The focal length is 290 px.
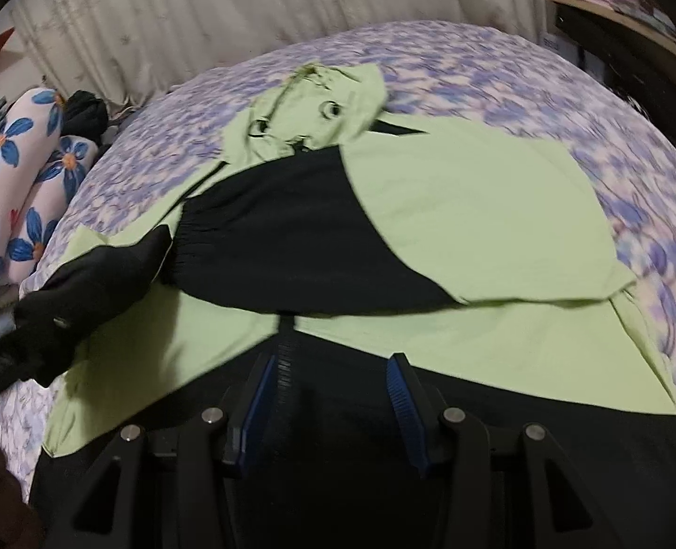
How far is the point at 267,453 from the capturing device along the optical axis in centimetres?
13.7

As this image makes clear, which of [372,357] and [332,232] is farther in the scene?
[332,232]

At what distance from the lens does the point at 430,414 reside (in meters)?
0.08

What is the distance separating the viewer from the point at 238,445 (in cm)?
6.5

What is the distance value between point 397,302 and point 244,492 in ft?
0.49

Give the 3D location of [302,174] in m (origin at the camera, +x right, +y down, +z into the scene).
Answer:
(-0.034, -0.098, 0.267)

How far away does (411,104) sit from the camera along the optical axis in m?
0.34

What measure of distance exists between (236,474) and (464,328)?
144 mm

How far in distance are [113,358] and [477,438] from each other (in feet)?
0.92

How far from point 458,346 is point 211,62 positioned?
4.825ft

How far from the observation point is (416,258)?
0.659ft

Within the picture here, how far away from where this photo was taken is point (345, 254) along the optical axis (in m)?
0.21

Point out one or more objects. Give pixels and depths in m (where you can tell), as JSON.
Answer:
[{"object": "light green jacket", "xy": [472, 206], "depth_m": 0.218}, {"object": "black hem band", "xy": [378, 478]}]

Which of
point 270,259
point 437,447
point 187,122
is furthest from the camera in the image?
point 187,122

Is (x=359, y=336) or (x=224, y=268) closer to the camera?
(x=359, y=336)

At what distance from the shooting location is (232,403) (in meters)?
0.08

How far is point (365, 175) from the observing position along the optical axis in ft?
0.84

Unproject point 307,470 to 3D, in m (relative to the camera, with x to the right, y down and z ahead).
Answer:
(-0.016, 0.105, 0.127)
